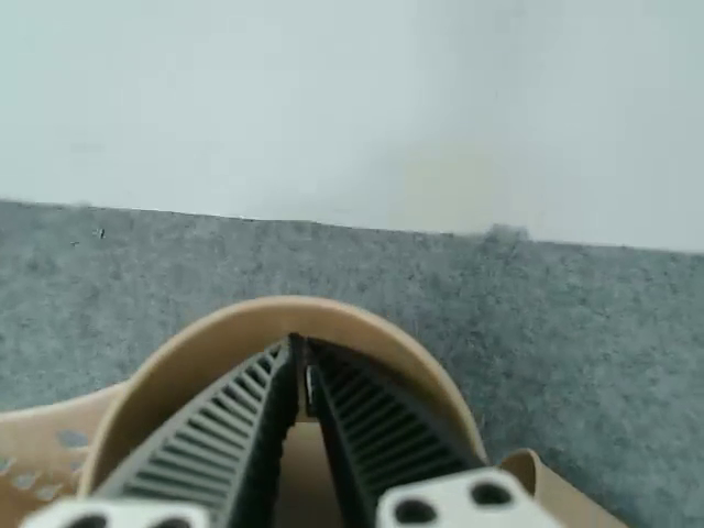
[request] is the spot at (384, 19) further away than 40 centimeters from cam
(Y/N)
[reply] N.
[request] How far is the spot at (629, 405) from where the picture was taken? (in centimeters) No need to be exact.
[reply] 28 centimeters.
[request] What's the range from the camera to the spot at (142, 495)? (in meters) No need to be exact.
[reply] The spot at (142, 495) sits about 0.08 meters away.
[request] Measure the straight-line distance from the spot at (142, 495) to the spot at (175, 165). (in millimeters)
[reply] I get 303 millimeters.
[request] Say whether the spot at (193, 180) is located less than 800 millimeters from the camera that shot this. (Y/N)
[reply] Y.
